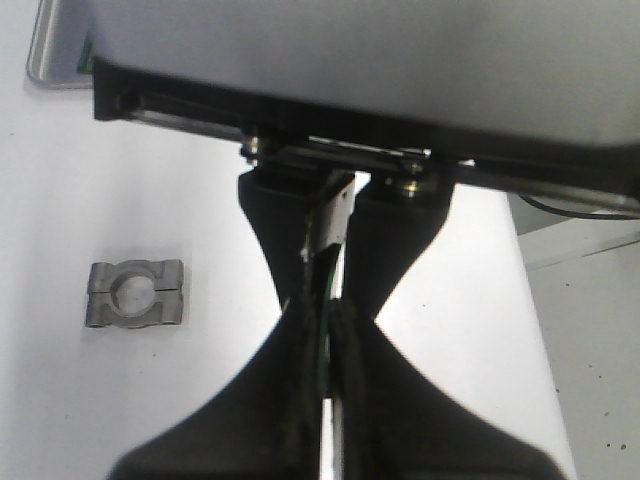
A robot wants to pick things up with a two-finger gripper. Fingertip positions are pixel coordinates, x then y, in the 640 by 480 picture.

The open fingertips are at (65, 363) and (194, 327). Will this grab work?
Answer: No

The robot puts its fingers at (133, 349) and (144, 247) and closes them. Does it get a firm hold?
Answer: Yes

